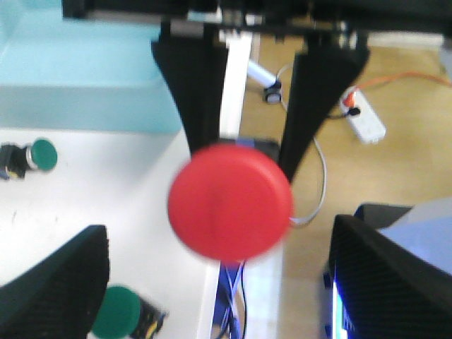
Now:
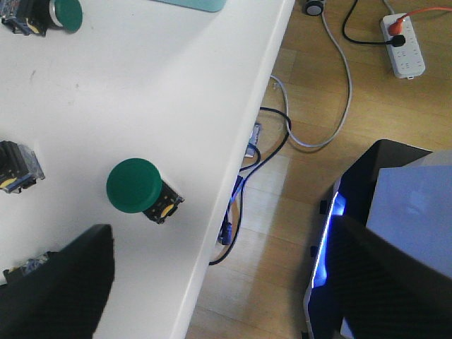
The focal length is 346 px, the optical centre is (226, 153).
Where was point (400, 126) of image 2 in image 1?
[378, 186]
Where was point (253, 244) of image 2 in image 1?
[264, 338]
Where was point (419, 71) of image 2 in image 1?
[381, 133]
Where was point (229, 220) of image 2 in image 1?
[235, 314]
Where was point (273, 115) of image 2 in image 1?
hidden
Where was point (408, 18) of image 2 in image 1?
[358, 91]
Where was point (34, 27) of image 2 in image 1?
[14, 174]
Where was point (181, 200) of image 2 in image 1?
[166, 314]
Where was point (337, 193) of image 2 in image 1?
hidden
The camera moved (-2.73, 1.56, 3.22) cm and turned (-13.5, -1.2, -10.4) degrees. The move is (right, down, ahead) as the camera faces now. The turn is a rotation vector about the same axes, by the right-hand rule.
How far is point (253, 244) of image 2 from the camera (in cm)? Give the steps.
Same point in image 1: (264, 338)
Lens distortion: small
With the camera's turn undone = (264, 338) rotated by (13.5, 1.2, 10.4) degrees = (244, 248)
Disparity in x = 244 - 253 = -9 px, too small to triangulate
Depth ≈ 101.7 cm
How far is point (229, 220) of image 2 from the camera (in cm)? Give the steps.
Same point in image 1: (235, 314)
Lens distortion: small
With the camera's turn undone = (235, 314) rotated by (13.5, 1.2, 10.4) degrees = (221, 223)
Disparity in x = 221 - 229 = -8 px, too small to triangulate
Depth ≈ 101.9 cm
